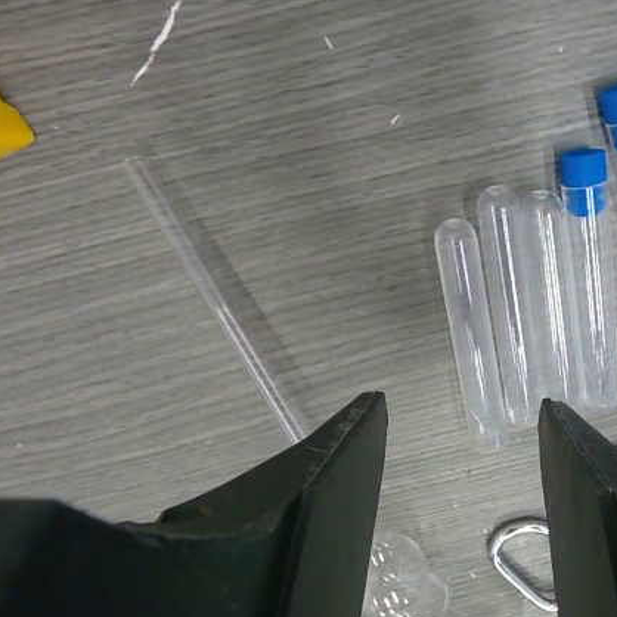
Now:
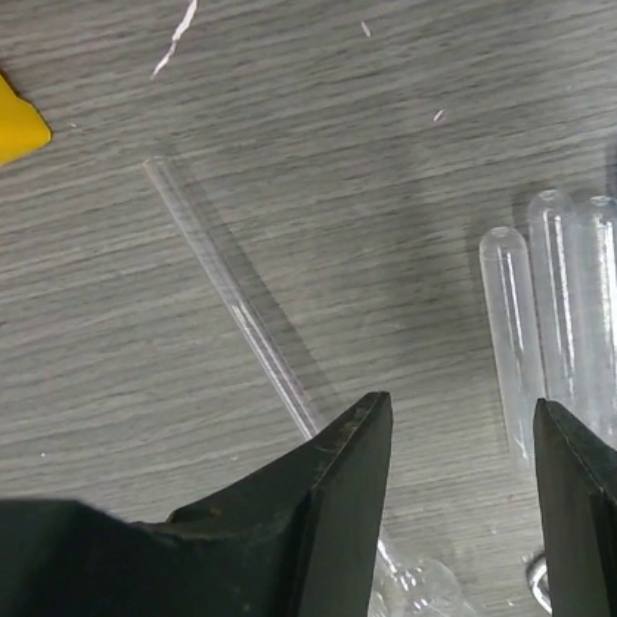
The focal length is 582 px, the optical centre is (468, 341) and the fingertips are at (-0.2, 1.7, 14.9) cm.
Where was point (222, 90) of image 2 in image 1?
[197, 96]
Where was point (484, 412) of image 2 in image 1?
[443, 391]
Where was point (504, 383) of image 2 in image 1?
[460, 363]
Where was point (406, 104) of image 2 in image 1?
[366, 109]
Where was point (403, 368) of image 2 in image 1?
[368, 351]
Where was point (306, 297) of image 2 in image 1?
[276, 286]
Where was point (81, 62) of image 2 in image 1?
[65, 70]
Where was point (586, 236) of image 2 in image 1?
[530, 227]
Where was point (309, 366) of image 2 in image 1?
[279, 352]
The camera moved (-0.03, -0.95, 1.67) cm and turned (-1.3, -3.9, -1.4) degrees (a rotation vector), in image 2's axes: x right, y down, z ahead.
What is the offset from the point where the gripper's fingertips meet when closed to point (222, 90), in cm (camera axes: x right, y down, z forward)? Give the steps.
Match in image 1: (197, 96)
Lens distortion: small
Without the rotation = (197, 96) rotated by (1.3, 3.9, 1.4) degrees = (247, 82)
Shift in x = 247 - 222 = 25 px
Pixels from centre = 247 - 468 = -221 px
Depth = (focal length * move right - pixels from centre * move ahead) / shift = (582 * (-0.03) - (-221) * 1.67) / 25 = (-17.46 - (-369.07)) / 25 = 351.61 / 25 = 14.1 cm
Right of the camera = (x - centre x) * depth / focal length = (222 - 468) * 14.1 / 582 = -6.0 cm
Down from the camera = (y - centre y) * depth / focal length = (90 - 341) * 14.1 / 582 = -6.1 cm
Offset = (right, down, depth) - fingertips = (-6.0, -6.1, 14.1) - (-0.2, 1.7, 14.9) = (-5.8, -7.8, -0.8) cm
Between the fingers? no
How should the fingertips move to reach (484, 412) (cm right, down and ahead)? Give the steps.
Match in image 1: (443, 391)
Lens distortion: small
Without the rotation = (443, 391) rotated by (1.3, 3.9, 1.4) degrees = (482, 378)
Shift in y = 378 - 412 = -34 px
Pixels from centre = 378 - 341 = 37 px
Depth = (focal length * move down - pixels from centre * move ahead) / shift = (582 * (-0.95) - 37 * 1.67) / (-34) = (-552.9 - 61.79) / (-34) = -614.69 / (-34) = 18.1 cm
Right of the camera = (x - centre x) * depth / focal length = (484 - 468) * 18.1 / 582 = 0.5 cm
Down from the camera = (y - centre y) * depth / focal length = (412 - 341) * 18.1 / 582 = 2.2 cm
Offset = (right, down, depth) - fingertips = (0.5, 2.2, 18.1) - (-0.2, 1.7, 14.9) = (0.7, 0.5, 3.2) cm
Between the fingers? no
